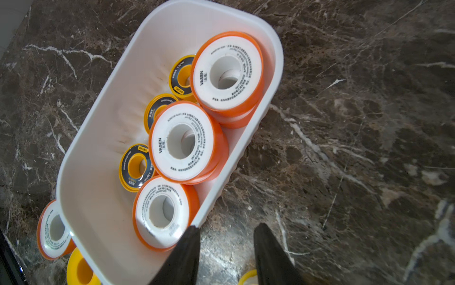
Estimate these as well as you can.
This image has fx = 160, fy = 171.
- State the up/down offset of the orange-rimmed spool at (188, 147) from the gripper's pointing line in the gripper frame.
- 12 mm up
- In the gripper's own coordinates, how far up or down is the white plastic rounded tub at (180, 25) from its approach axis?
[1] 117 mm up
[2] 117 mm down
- [1]
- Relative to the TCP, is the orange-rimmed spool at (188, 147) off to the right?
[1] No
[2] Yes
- [1]
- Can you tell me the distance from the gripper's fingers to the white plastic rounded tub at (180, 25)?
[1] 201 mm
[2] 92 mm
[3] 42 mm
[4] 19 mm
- [1]
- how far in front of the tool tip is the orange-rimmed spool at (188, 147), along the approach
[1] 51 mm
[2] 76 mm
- [2]
